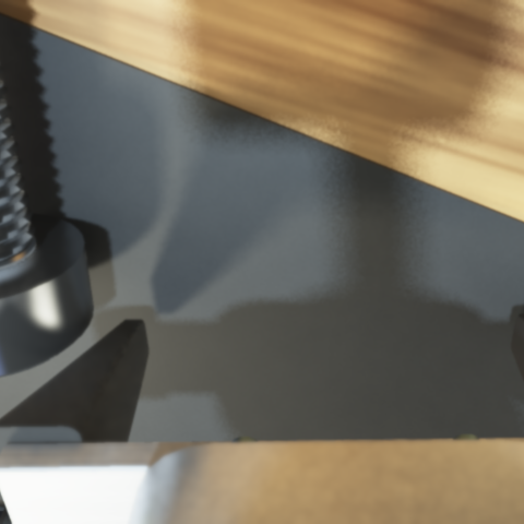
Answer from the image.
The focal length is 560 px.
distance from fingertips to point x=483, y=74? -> About 67 millimeters
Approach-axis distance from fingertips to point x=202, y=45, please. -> About 7 millimeters
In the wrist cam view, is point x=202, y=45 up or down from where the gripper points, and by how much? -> Up: 65 millimeters
